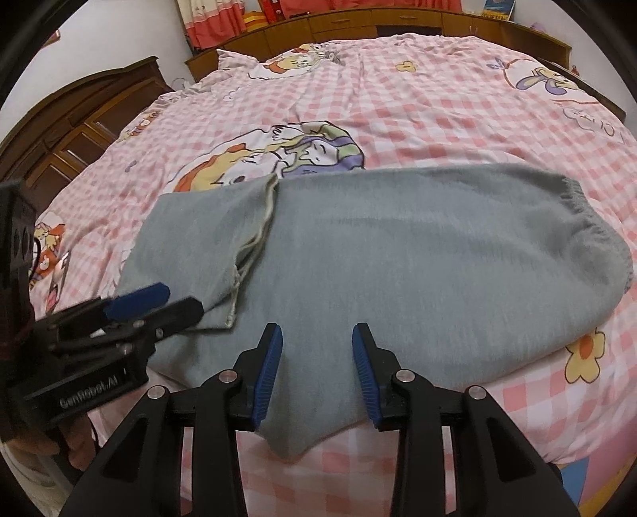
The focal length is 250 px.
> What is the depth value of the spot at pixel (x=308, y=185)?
I'd estimate 213mm.
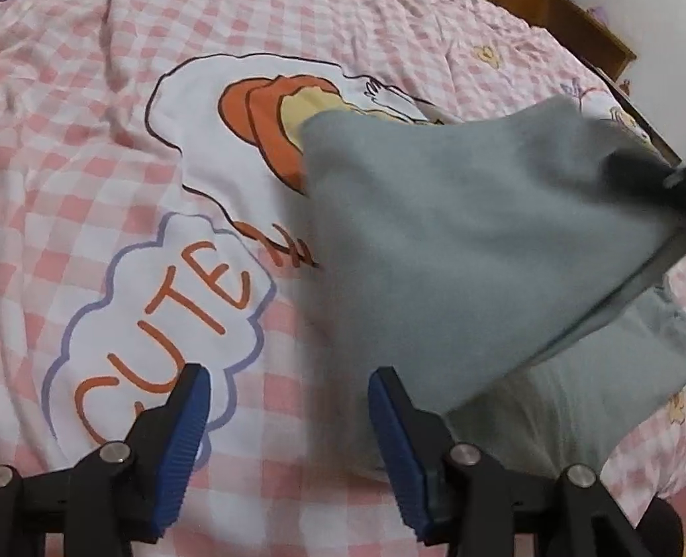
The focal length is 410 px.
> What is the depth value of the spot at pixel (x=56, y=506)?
I'd estimate 56mm.
